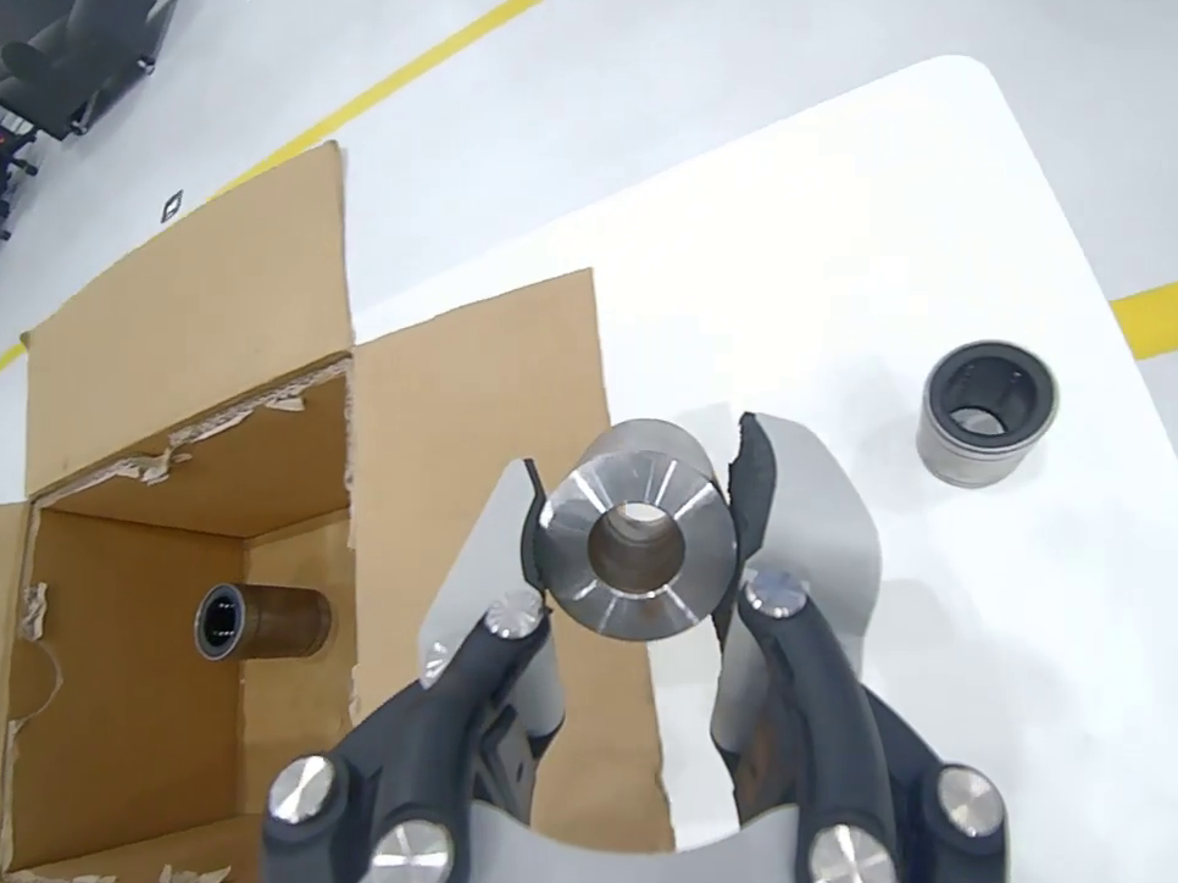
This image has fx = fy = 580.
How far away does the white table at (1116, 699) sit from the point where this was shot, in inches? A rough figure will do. Maybe 10 in.
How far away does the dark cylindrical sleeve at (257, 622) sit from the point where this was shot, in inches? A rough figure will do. Maybe 15 in.
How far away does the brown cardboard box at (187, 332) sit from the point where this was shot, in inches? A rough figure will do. Maybe 12 in.
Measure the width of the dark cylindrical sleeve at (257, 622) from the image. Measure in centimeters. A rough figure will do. That'd be about 5 cm.
